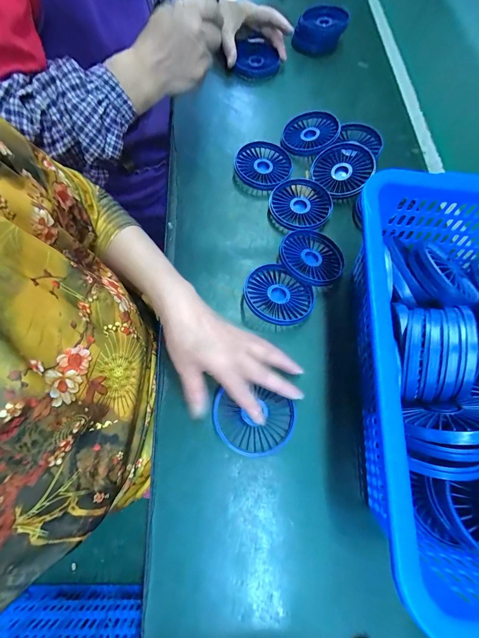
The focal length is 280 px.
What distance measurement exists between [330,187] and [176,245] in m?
0.259

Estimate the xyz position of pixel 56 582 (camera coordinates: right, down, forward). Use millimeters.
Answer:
(-540, 779, 735)

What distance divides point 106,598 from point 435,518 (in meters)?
0.953

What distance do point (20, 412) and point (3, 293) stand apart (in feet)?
0.246

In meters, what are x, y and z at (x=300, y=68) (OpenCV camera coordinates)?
(0.110, -0.457, 0.543)

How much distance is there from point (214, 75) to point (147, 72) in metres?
0.206

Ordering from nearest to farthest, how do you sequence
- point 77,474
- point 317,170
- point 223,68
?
point 77,474 < point 317,170 < point 223,68

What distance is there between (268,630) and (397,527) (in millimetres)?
168

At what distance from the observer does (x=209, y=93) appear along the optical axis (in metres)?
0.513

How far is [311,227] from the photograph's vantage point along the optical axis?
1.296 feet

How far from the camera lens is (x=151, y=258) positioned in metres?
0.302

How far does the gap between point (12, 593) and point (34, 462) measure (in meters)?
0.089

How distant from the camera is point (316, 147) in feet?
1.466

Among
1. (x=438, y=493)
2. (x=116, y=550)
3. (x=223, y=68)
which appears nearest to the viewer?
(x=438, y=493)

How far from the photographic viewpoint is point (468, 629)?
157mm

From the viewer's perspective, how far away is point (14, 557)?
0.168 metres

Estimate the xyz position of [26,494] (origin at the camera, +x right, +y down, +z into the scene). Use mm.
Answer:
(-141, 116, 167)

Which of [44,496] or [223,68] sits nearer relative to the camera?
[44,496]

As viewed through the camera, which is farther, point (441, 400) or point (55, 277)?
point (441, 400)

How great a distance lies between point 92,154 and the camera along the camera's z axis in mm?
363

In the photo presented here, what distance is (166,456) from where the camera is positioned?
287 mm

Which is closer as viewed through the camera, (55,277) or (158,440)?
(55,277)

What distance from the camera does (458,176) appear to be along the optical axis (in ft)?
0.994
